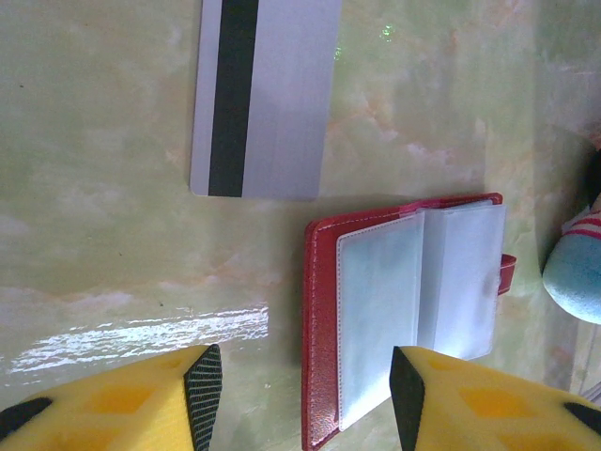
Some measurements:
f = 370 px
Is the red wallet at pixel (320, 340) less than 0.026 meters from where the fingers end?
No.
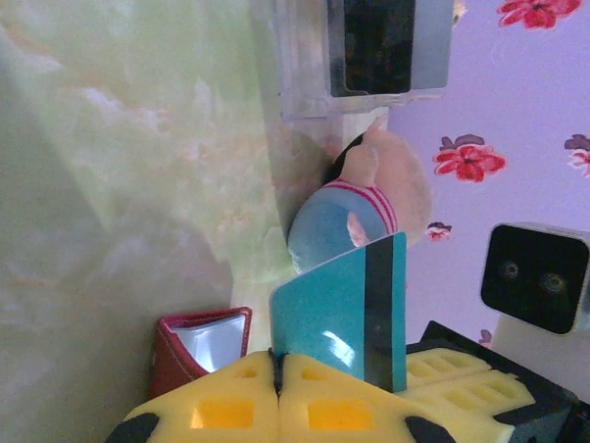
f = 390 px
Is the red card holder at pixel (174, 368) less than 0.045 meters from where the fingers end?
No.
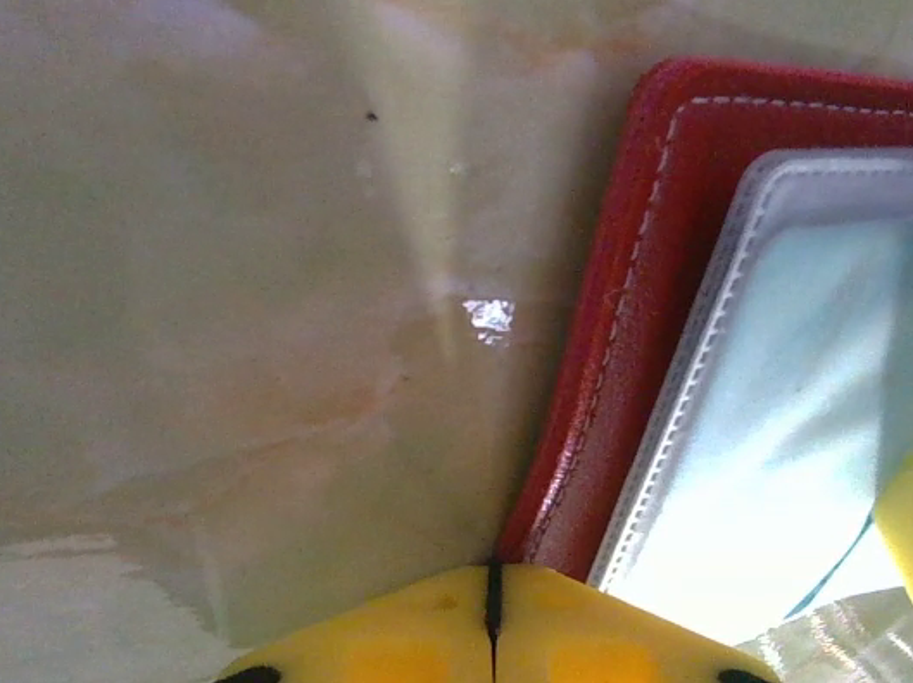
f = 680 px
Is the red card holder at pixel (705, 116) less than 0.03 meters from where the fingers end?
No.
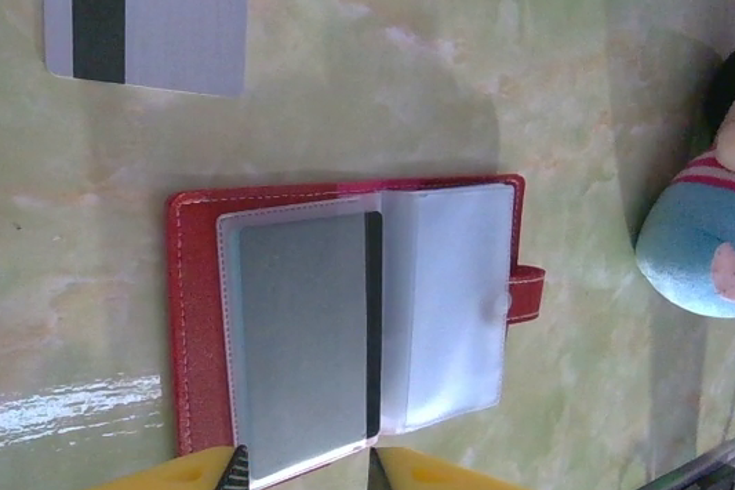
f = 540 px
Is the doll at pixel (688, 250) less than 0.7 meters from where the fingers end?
Yes.
